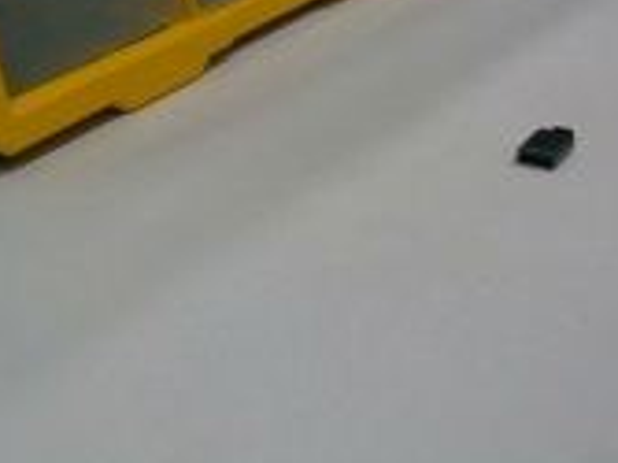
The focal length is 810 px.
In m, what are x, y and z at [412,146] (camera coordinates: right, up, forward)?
(0.040, 0.033, 0.326)

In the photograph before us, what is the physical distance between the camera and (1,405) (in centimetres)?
21.2

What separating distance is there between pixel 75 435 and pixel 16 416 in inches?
0.79

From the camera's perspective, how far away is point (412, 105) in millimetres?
357

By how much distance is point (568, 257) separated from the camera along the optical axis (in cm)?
25.6

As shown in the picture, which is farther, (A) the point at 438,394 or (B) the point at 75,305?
(B) the point at 75,305

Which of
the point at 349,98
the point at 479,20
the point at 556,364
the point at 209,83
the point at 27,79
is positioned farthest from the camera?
the point at 479,20

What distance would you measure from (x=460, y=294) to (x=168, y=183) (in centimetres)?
12.8

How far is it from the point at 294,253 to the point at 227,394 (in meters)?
0.07

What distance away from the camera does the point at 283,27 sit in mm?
458

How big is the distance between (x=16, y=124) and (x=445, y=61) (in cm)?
20.2

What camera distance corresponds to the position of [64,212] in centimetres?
30.0

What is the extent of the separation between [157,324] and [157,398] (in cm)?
3.2

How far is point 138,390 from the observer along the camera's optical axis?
0.21 metres

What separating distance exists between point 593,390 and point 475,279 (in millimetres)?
53

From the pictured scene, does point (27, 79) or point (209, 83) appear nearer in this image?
point (27, 79)

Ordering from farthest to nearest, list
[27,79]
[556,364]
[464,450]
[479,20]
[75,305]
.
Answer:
1. [479,20]
2. [27,79]
3. [75,305]
4. [556,364]
5. [464,450]

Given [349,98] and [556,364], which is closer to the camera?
[556,364]

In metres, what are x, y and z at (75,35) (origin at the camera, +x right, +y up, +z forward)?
(-0.104, 0.087, 0.351)

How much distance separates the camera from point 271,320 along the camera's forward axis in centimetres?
23.8

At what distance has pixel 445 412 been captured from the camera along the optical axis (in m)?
0.20

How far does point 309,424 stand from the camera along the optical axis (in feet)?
0.66

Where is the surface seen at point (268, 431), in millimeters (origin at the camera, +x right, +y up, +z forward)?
(-11, -50, 201)
